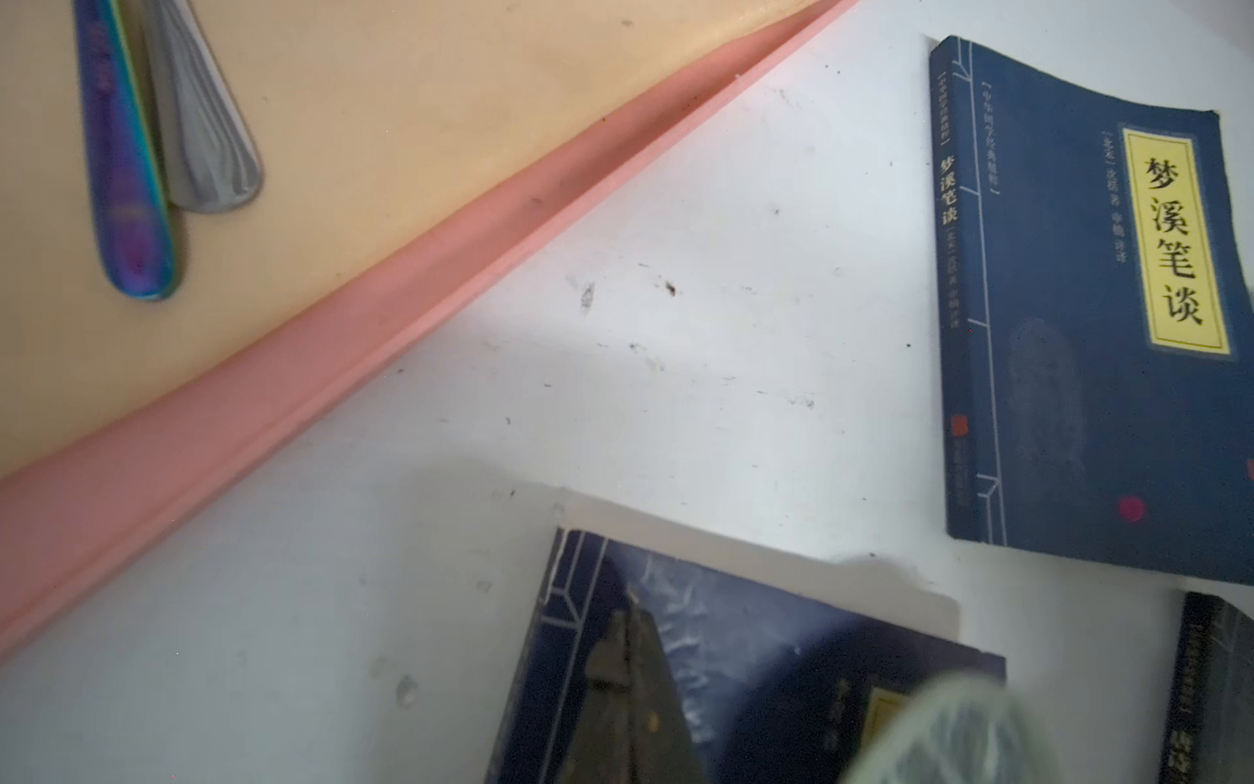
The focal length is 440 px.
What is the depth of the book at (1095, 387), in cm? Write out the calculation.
Real size ≈ 17.4 cm
Edges: (1090, 91), (1098, 560)
Size in pixels = √((1098 - 1090)² + (560 - 91)²) = 469 px
Depth = focal length · real size / size in pixels = 440 · 17.4 / 469 = 16.3 cm
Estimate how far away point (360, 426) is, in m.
0.094
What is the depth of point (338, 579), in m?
0.089
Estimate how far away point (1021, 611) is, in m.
0.141
